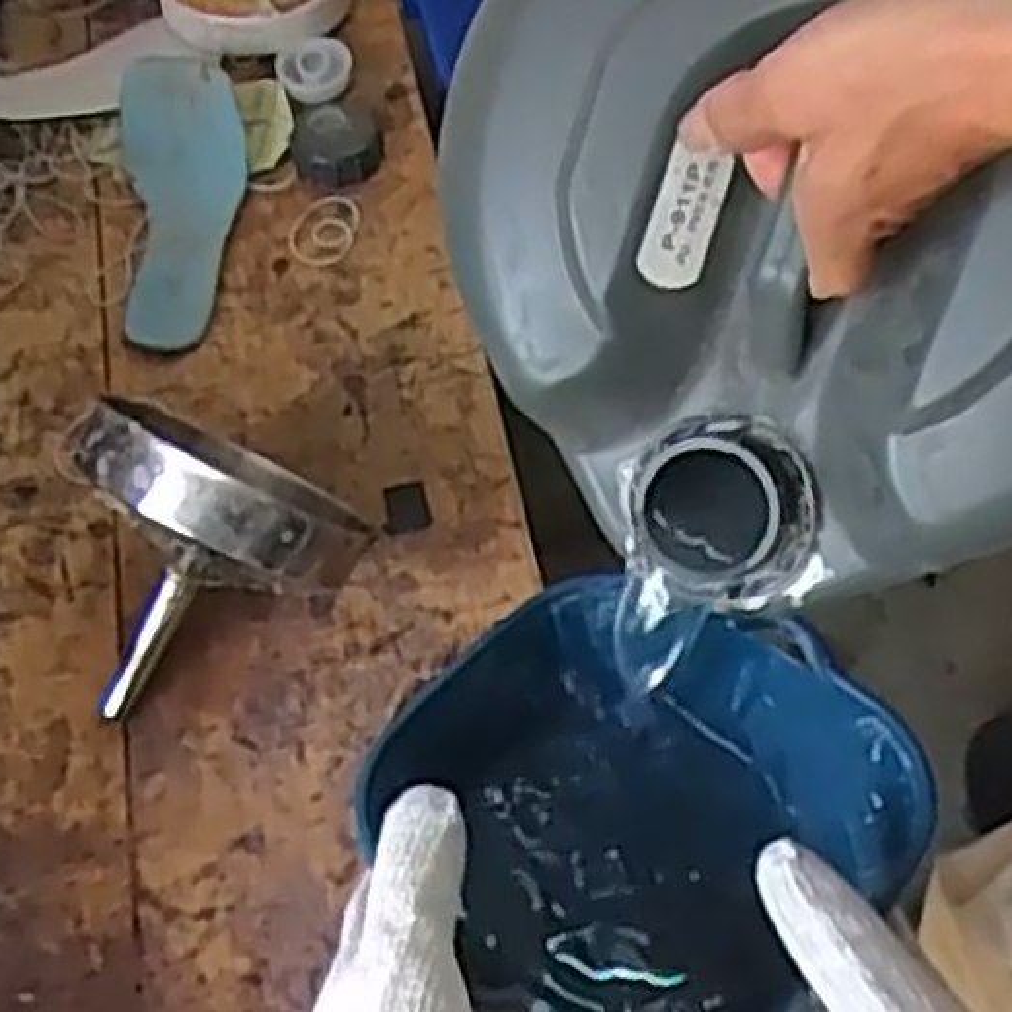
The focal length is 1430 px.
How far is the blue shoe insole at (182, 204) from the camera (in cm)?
93.3
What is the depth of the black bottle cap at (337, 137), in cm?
96.8
